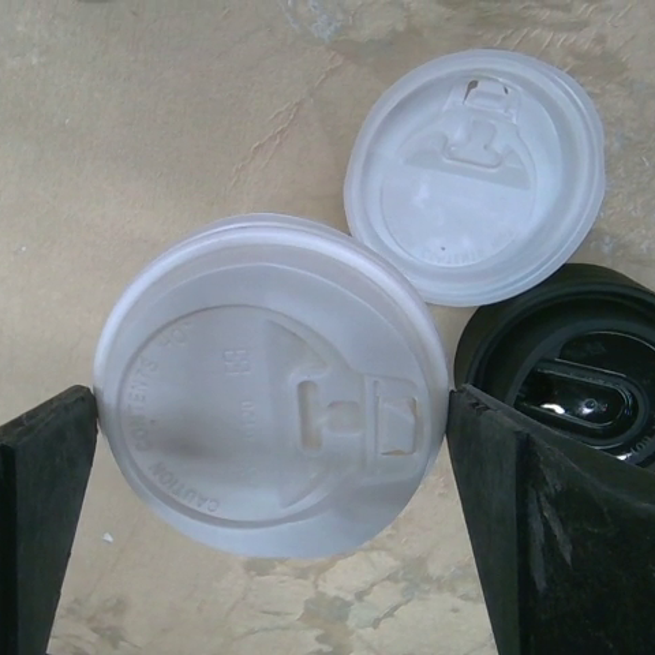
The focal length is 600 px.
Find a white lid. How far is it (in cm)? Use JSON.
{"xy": [472, 191], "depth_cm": 22.6}
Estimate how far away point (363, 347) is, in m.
0.13
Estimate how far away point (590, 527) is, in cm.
8.1
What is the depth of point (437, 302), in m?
0.24
